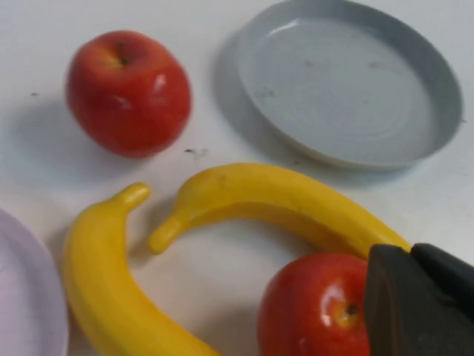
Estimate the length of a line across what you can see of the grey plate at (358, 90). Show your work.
True span ≈ 17.4 cm
Opposite edges: (240, 77), (459, 90)
Apparent span = sqrt((459 - 240)^2 + (90 - 77)^2) = 219 px
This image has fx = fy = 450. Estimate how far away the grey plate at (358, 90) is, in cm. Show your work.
Distance from the camera = focal length * true span / apparent span = 450 * 17.4 / 219 = 35.8 cm
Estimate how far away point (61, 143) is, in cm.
32.8
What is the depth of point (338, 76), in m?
0.378
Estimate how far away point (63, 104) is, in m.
0.347
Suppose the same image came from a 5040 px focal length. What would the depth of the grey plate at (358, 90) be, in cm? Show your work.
Distance from the camera = focal length * true span / apparent span = 5040 * 17.4 / 219 = 400.4 cm
